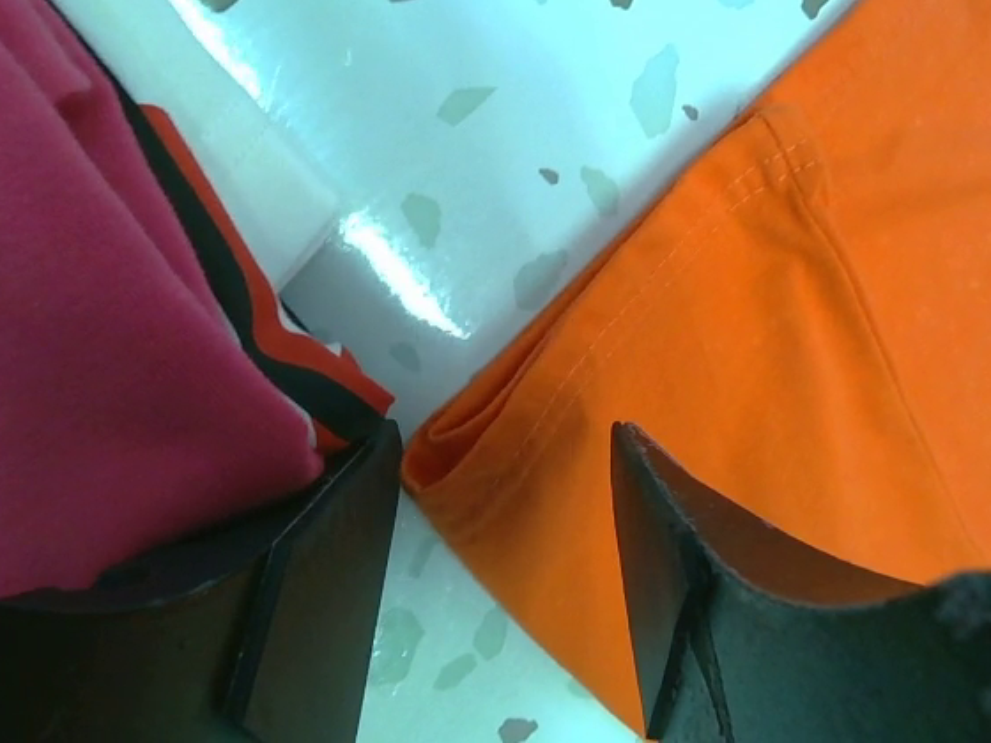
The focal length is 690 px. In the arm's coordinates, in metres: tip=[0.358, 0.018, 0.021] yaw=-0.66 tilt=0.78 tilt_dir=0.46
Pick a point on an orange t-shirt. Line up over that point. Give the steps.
Orange t-shirt: at (845, 319)
Going straight down, the gripper lands at: (491, 429)
Offset right in the image: about 0.102 m
Offset up in the image: about 0.021 m
Image right, in the arm's axes = (cos(yaw), sin(yaw)) = (cos(-0.66), sin(-0.66)) = (0.790, -0.613)
Image up, in the arm's axes = (-sin(yaw), cos(yaw)) = (0.613, 0.790)
Move = offset right * image right + offset up * image up = 0.102 * (0.790, -0.613) + 0.021 * (0.613, 0.790) = (0.093, -0.046) m
Target = tip + move = (0.358, 0.018) + (0.093, -0.046) = (0.451, -0.028) m
Length of the move = sqrt(0.093^2 + (-0.046)^2) = 0.104 m
Lined up already (within 0.02 m)? 0.104 >= 0.02, so no
